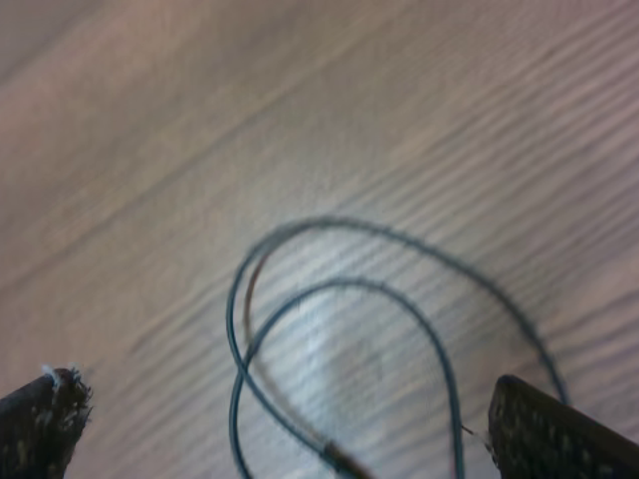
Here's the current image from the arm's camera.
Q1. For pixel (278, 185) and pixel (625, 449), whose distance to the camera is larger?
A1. pixel (278, 185)

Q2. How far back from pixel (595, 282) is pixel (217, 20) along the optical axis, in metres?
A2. 0.077

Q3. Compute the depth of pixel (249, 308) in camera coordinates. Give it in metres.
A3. 0.273

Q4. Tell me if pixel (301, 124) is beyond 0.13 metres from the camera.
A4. yes

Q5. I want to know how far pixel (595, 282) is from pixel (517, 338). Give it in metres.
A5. 0.051

